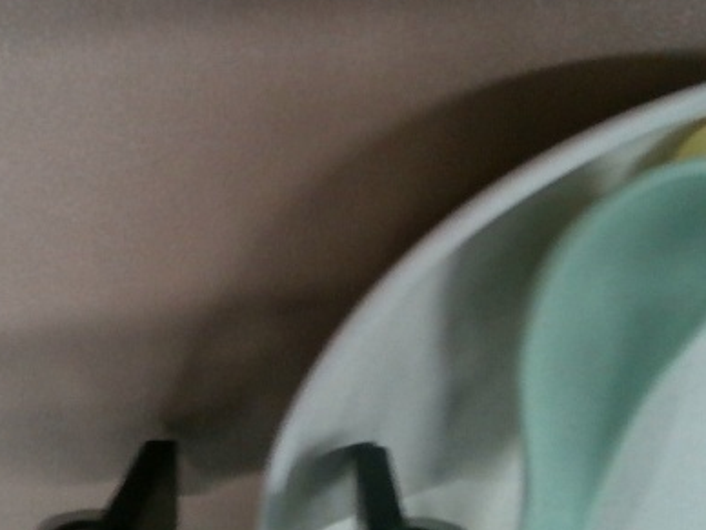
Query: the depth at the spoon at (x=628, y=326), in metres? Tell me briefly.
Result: The estimated depth of the spoon at (x=628, y=326) from the camera is 0.130m.
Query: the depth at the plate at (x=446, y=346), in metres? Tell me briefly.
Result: The estimated depth of the plate at (x=446, y=346) from the camera is 0.146m.
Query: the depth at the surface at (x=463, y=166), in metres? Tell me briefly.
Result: The estimated depth of the surface at (x=463, y=166) from the camera is 0.131m.
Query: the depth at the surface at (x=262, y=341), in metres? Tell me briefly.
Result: The estimated depth of the surface at (x=262, y=341) from the camera is 0.145m.
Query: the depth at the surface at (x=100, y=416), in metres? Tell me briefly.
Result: The estimated depth of the surface at (x=100, y=416) from the camera is 0.149m.
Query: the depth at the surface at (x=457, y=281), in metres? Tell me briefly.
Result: The estimated depth of the surface at (x=457, y=281) from the camera is 0.137m.
